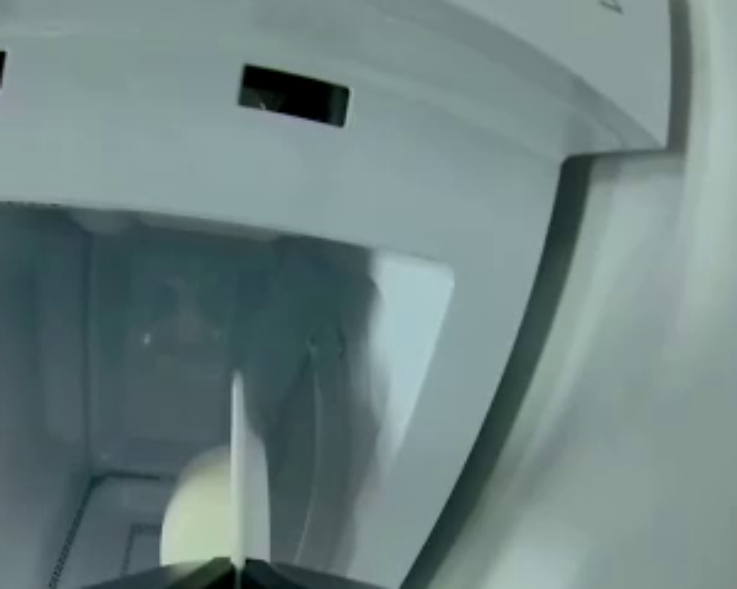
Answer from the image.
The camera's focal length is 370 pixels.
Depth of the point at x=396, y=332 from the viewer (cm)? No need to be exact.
About 13 cm.

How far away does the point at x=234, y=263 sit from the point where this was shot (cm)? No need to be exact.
About 33 cm.

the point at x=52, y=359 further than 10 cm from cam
Yes.

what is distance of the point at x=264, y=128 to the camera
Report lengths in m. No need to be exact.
About 0.08 m.

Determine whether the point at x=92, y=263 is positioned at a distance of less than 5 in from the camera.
No.

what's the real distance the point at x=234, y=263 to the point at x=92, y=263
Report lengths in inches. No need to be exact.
About 5 in.

